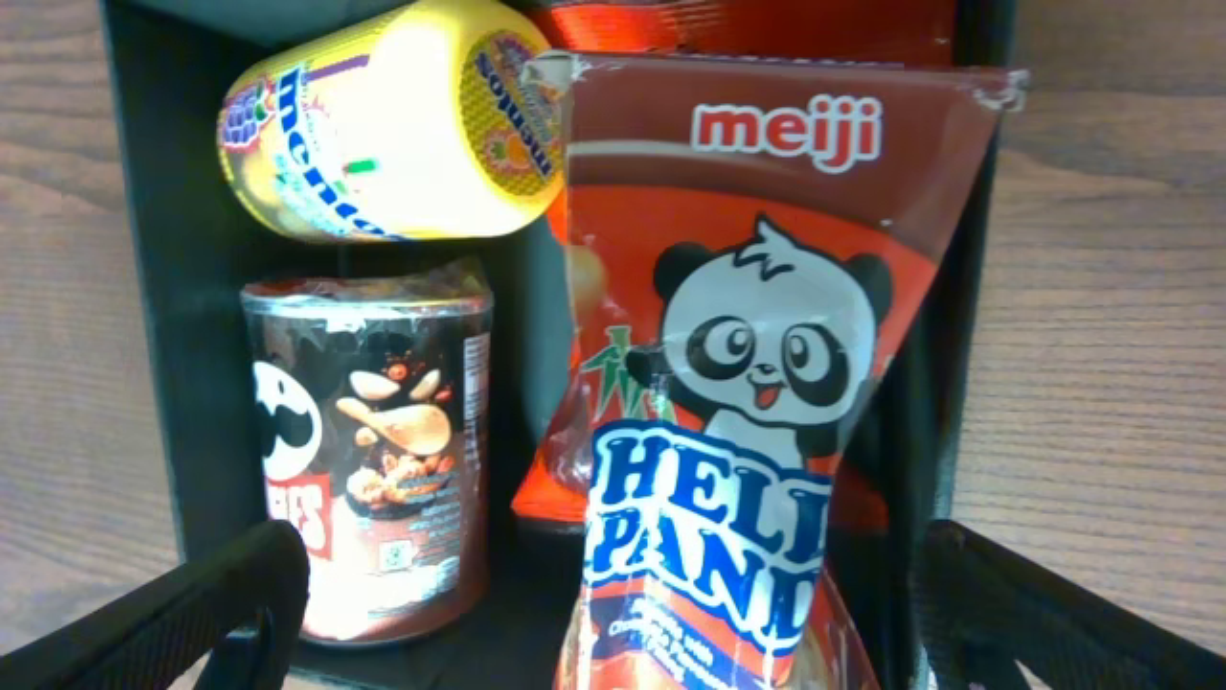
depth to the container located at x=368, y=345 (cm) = 16.2
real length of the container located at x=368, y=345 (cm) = 10.3
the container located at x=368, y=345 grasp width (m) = 0.063
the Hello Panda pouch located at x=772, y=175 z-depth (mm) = 80
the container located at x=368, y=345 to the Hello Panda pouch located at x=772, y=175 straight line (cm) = 12.0
